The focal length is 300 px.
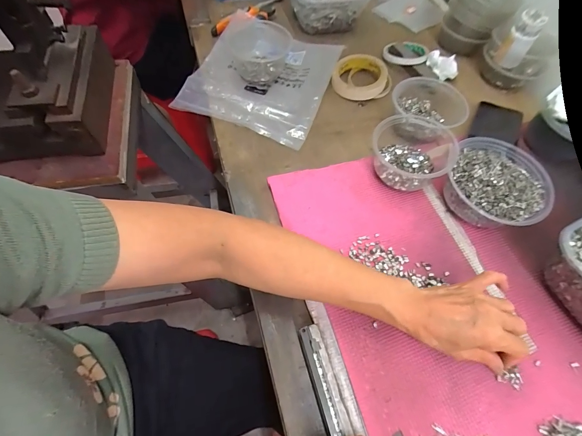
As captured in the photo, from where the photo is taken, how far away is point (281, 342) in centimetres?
35.3

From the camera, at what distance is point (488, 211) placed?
379mm

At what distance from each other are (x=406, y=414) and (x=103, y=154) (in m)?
0.569

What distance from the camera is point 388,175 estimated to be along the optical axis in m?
0.437

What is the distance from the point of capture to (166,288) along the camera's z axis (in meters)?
0.887

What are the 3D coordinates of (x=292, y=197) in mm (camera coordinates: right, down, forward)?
(2, -29, 429)

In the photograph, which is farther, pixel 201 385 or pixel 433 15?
pixel 433 15

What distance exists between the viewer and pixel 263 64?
1.782 feet

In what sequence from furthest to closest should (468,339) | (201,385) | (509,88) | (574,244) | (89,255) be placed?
(509,88) > (201,385) > (574,244) > (468,339) > (89,255)

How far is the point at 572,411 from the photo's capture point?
32.0 cm

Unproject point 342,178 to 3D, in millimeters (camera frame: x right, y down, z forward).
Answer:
(77, -60, 453)

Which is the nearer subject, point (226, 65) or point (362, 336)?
point (362, 336)

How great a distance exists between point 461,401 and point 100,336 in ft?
1.525

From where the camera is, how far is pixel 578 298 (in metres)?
0.343

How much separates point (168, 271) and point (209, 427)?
38.0 centimetres

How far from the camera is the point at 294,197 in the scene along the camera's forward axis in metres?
0.430

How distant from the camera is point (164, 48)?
0.934m

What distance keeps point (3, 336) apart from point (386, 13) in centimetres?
84.8

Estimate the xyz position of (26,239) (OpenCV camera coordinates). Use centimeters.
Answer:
(-16.0, 1.3, 18.3)

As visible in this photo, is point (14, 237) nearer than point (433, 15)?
Yes

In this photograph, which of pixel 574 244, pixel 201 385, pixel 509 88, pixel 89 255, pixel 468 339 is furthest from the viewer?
pixel 509 88

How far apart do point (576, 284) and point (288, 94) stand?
484mm

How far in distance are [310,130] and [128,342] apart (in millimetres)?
454
